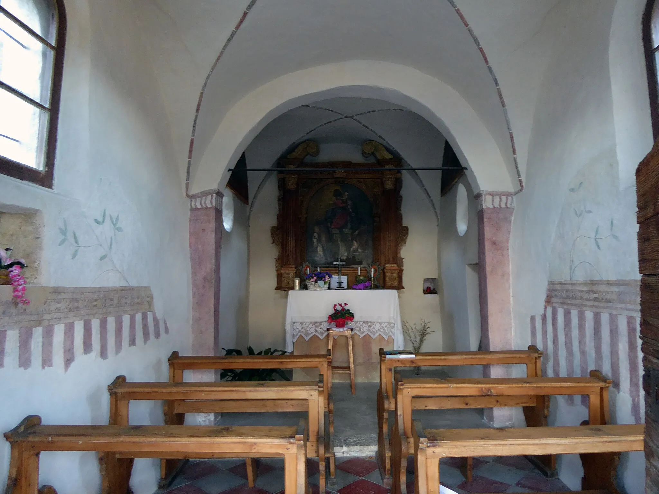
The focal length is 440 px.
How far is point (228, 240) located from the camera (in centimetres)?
689

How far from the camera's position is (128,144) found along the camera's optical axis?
11.1 ft

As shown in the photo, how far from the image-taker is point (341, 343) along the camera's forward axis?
21.8ft

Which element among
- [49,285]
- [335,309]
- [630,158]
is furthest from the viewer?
[335,309]

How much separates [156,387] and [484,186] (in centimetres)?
367

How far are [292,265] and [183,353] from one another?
3656 mm

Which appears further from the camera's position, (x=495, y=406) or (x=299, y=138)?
(x=299, y=138)

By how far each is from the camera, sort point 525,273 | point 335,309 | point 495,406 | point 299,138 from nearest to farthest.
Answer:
point 495,406 → point 525,273 → point 335,309 → point 299,138

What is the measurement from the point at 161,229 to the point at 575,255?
3481 millimetres

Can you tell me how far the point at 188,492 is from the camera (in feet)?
11.2

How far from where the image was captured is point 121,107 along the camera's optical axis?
3312 millimetres

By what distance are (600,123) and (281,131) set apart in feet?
17.2

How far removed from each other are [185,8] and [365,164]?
4791mm

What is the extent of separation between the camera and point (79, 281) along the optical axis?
2699mm

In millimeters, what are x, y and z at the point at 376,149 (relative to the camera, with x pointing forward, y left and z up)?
(7961, -855, 1777)

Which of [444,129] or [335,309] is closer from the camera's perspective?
[444,129]

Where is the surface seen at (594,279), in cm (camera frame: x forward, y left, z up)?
(313, -189, -23)

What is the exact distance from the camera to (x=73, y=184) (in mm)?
2688

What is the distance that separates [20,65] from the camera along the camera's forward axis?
2.43 metres

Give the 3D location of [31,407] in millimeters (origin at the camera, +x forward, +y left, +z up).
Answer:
(2232, 1514, -816)

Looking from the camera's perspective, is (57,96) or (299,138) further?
(299,138)

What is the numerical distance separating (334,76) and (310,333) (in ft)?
11.6

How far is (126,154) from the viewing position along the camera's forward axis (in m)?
3.35
